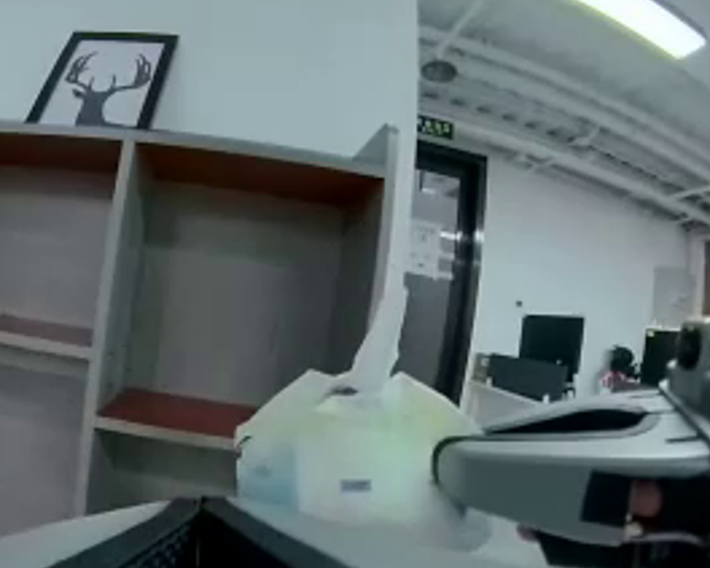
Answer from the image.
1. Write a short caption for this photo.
Gripper beside a plastic bag and shelves
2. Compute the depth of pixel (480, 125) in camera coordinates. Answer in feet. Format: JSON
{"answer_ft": 11.2}
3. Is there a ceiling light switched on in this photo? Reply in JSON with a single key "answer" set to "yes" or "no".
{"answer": "yes"}
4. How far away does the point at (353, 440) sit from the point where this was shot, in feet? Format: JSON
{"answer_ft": 0.5}
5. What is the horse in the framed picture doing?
The framed picture shows a deer with antlers, not a horse.
